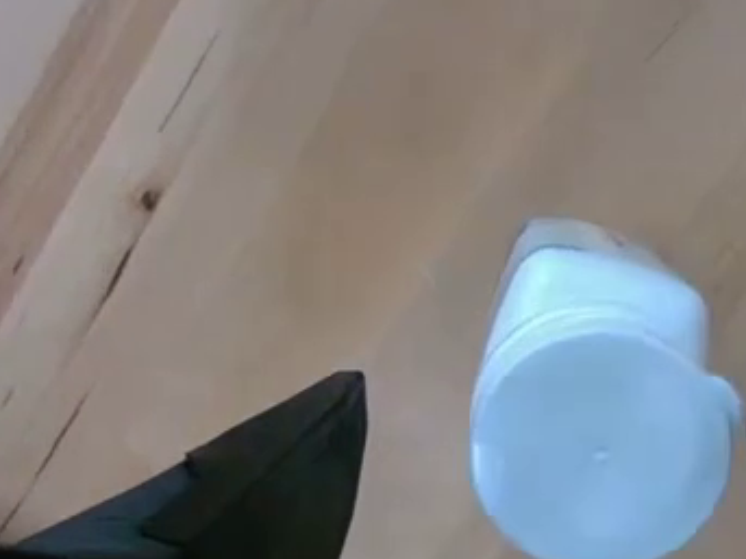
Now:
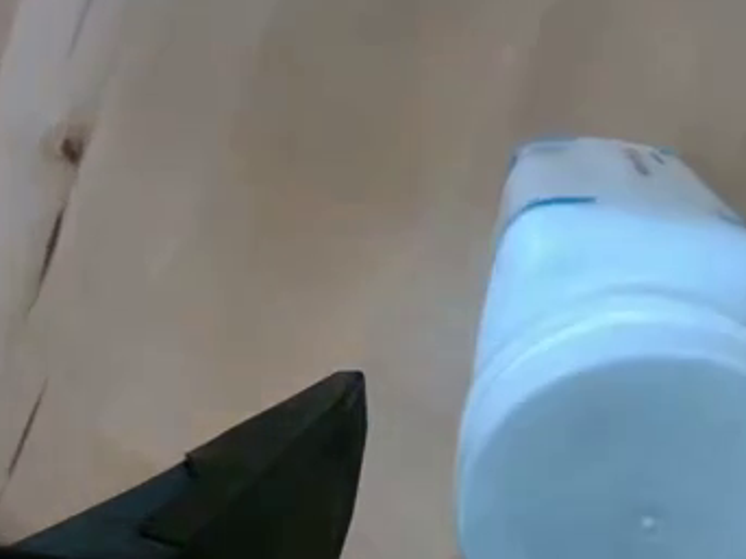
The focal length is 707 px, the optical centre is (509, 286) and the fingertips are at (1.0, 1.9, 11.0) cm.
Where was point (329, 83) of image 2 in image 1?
[362, 164]
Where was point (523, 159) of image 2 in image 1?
[532, 225]
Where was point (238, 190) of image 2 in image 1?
[278, 239]
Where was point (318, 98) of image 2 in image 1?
[353, 174]
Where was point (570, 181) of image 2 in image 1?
[568, 237]
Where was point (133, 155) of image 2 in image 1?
[204, 204]
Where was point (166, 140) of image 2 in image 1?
[227, 196]
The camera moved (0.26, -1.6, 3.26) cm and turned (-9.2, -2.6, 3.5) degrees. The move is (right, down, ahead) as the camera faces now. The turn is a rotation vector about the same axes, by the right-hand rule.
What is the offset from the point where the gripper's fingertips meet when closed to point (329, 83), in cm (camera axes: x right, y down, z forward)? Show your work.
Same point in image 1: (362, 164)
Lens distortion: small
Without the rotation = (362, 164) rotated by (9.2, 2.6, -3.5) degrees = (379, 53)
Parallax in x = 379 - 329 = 50 px
Pixels from centre = 379 - 509 = -130 px
Depth = (focal length * move right - pixels from centre * move ahead) / parallax = (707 * 0.26 - (-130) * 3.26) / 50 = (183.82 - (-423.8)) / 50 = 607.62 / 50 = 12.2 cm
Right of the camera = (x - centre x) * depth / focal length = (329 - 509) * 12.2 / 707 = -3.1 cm
Down from the camera = (y - centre y) * depth / focal length = (83 - 286) * 12.2 / 707 = -3.5 cm
From the fingertips = (right, down, depth) - fingertips = (-3.1, -3.5, 12.2) - (1.0, 1.9, 11.0) = (-4.1, -5.4, 1.2) cm
Would the fingertips close on that exact spot? no
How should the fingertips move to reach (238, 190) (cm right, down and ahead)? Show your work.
Same point in image 1: (278, 239)
Lens distortion: small
Without the rotation = (278, 239) rotated by (9.2, 2.6, -3.5) degrees = (302, 138)
Parallax in x = 302 - 238 = 64 px
Pixels from centre = 302 - 509 = -207 px
Depth = (focal length * move right - pixels from centre * move ahead) / parallax = (707 * 0.26 - (-207) * 3.26) / 64 = (183.82 - (-674.82)) / 64 = 858.64 / 64 = 13.4 cm
Right of the camera = (x - centre x) * depth / focal length = (238 - 509) * 13.4 / 707 = -5.1 cm
Down from the camera = (y - centre y) * depth / focal length = (190 - 286) * 13.4 / 707 = -1.8 cm
From the fingertips = (right, down, depth) - fingertips = (-5.1, -1.8, 13.4) - (1.0, 1.9, 11.0) = (-6.1, -3.7, 2.4) cm
Would the fingertips close on that exact spot? no
